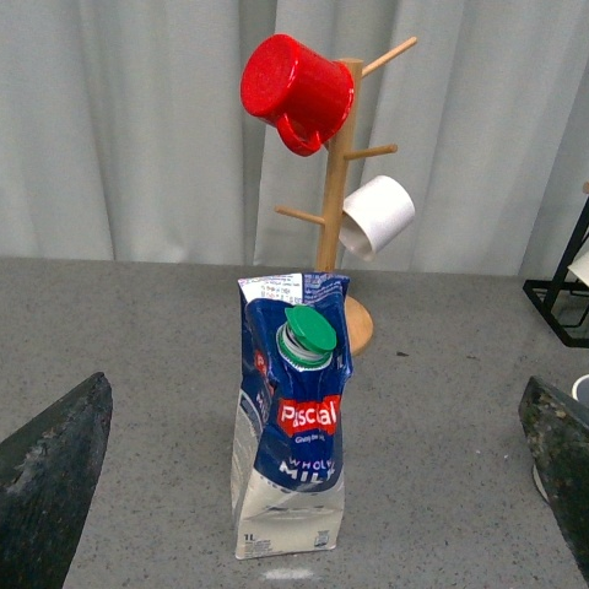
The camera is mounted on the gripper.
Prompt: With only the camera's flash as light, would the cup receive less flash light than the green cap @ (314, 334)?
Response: yes

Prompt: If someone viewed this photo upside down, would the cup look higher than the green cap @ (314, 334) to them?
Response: no

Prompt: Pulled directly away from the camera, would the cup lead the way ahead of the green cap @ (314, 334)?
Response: yes

